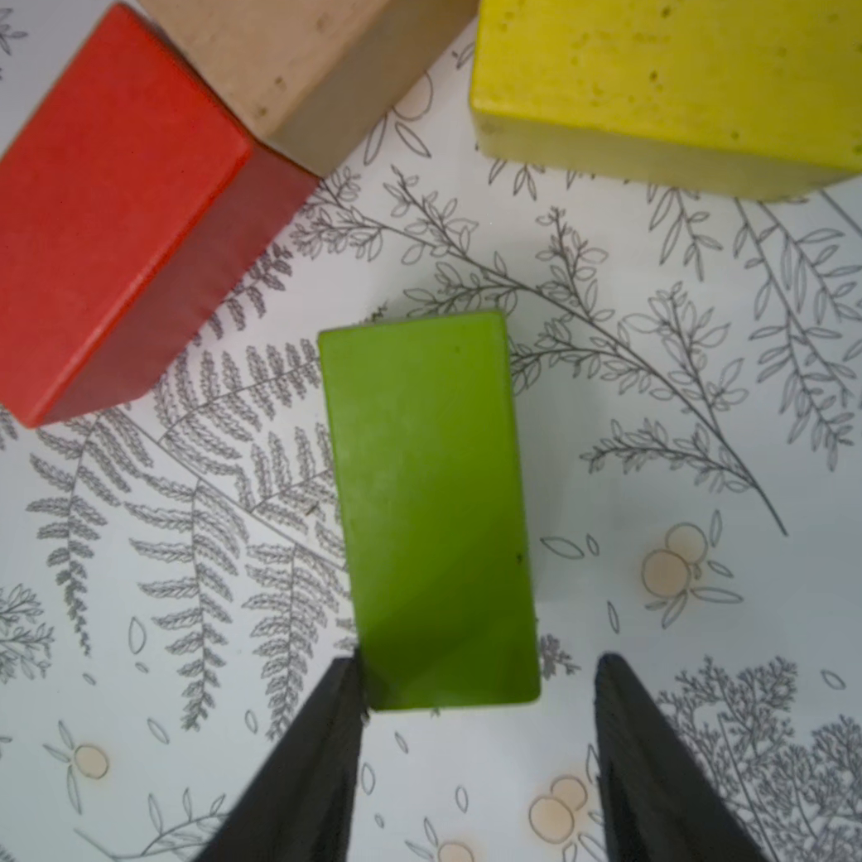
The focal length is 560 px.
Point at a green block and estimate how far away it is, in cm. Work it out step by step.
Location: (429, 503)
Edges: (342, 524), (524, 505)
Apparent span = sqrt((524 - 342)^2 + (524 - 505)^2) = 183 px
Actual span: about 3.0 cm
Distance from the camera = focal length * actual span / apparent span = 560 * 3.0 / 183 = 9.2 cm
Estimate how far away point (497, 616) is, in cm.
9.1
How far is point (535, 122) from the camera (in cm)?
8.2
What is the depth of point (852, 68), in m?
0.078
